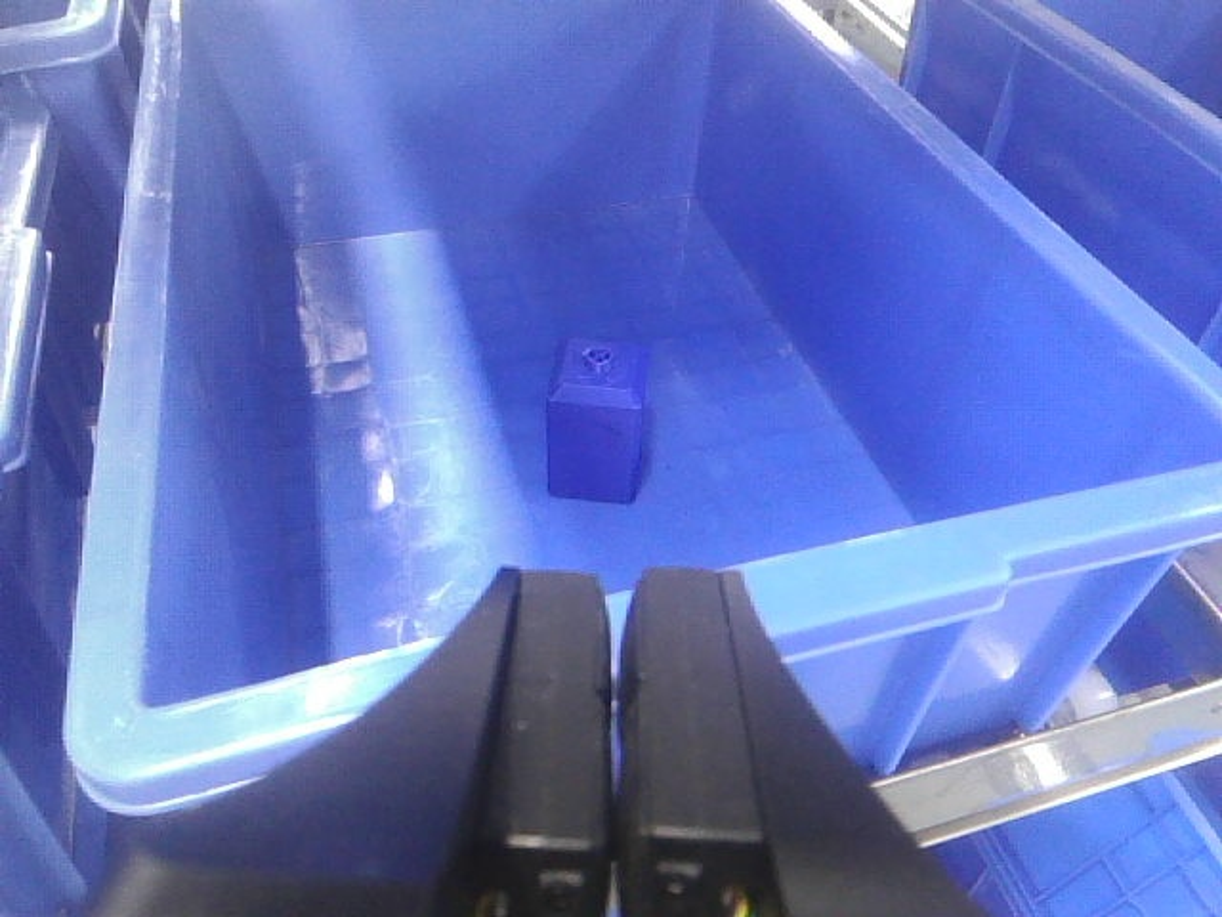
I'd like to know the width of the small blue block @ (596, 396). Tell me briefly.
The small blue block @ (596, 396): about 1.8 inches.
What's the camera's distance to the blue bin @ (913, 400)? Tell me briefly.
Estimated at 17.9 inches.
real length of the small blue block @ (596, 396)? Tell me briefly.
Maybe 3.2 inches.
